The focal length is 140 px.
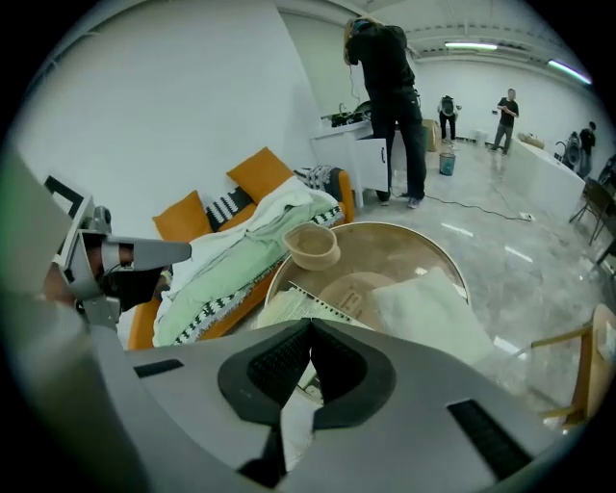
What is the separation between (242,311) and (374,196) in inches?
66.21

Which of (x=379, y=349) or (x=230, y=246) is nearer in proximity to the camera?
(x=379, y=349)

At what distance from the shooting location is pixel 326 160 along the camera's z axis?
1.35 metres

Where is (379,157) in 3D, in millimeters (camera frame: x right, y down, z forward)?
(564, -735, 1004)

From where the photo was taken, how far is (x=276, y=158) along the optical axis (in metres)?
1.03

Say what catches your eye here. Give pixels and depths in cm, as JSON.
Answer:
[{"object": "book", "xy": [286, 304], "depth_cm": 35.5}]

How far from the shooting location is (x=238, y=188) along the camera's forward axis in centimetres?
103.6

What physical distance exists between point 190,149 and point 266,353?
1.31m

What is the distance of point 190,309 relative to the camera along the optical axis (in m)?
0.60

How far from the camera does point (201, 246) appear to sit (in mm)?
785

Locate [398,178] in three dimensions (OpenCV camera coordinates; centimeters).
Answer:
(117.5, -91.8, 164.6)

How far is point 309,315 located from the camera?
319 mm

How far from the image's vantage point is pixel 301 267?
51.5 cm

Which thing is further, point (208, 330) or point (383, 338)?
point (208, 330)

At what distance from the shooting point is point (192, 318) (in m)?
0.58

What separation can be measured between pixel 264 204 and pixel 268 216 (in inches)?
3.86

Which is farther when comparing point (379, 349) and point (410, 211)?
point (410, 211)

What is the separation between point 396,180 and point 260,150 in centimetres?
164.1
